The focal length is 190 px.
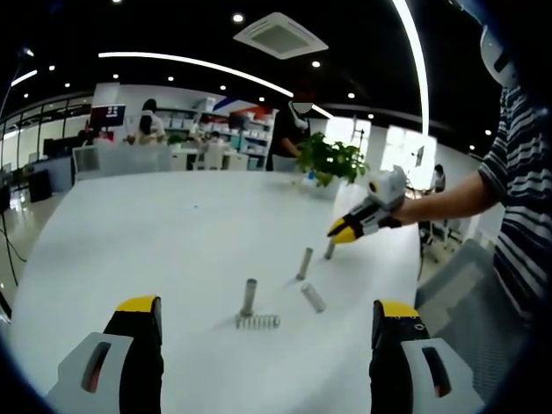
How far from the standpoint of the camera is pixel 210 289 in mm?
236

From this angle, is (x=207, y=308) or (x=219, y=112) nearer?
(x=207, y=308)

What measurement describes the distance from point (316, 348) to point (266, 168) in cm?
158.7

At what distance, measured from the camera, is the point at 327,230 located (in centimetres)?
52.6

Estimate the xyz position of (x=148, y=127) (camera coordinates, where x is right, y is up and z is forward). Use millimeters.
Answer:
(-1550, 992, 1737)

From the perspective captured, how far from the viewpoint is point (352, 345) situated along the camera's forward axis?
172mm

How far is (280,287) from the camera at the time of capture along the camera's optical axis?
27.1cm

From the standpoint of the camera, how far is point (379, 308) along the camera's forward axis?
86 mm

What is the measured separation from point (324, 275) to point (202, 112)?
546.0cm

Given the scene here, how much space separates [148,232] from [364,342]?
0.442 meters

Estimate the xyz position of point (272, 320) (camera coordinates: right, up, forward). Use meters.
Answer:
(-0.004, -0.143, 0.204)

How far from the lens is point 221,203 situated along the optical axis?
590mm

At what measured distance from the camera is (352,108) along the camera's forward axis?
4.269m

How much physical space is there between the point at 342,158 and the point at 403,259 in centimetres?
55.9

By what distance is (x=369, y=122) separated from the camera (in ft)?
14.633

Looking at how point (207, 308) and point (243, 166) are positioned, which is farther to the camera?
point (243, 166)

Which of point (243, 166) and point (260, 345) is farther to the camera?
point (243, 166)
